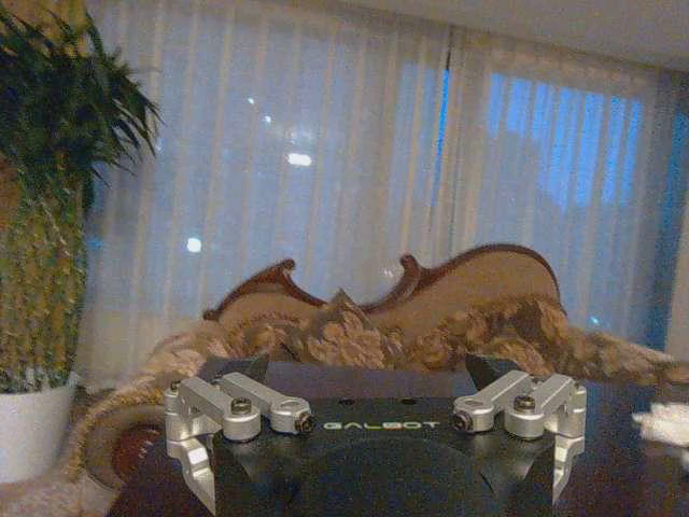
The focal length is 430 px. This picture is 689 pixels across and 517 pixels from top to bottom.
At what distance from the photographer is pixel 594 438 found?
20.56 inches

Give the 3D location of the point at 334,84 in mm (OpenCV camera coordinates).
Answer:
(-71, -1072, 2524)

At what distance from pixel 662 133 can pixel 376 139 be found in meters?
2.036

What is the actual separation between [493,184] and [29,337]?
260.0cm

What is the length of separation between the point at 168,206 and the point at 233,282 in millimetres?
572

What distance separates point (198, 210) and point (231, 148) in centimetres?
41.3

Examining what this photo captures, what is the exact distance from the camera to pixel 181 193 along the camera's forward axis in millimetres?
2441

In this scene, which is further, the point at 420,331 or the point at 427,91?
the point at 427,91

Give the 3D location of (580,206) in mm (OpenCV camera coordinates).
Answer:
(1583, -391, 2845)

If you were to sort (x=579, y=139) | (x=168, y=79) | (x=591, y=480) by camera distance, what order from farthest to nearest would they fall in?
(x=579, y=139), (x=168, y=79), (x=591, y=480)

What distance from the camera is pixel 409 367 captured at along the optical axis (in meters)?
1.740

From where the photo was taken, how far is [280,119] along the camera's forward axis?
2498 millimetres

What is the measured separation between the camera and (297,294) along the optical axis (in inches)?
76.20

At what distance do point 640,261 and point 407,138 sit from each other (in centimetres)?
184.1

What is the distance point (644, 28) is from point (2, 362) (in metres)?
3.331

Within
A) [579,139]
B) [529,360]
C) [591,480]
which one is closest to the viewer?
[591,480]

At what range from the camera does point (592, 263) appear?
2860mm

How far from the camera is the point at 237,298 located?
1890mm

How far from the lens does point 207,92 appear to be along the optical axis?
2.420 m

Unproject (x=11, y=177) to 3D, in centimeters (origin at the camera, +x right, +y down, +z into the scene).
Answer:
(-128.8, -33.5, 161.7)

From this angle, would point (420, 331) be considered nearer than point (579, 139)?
Yes

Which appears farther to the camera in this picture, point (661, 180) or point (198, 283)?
point (661, 180)

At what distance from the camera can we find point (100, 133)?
161.2 centimetres
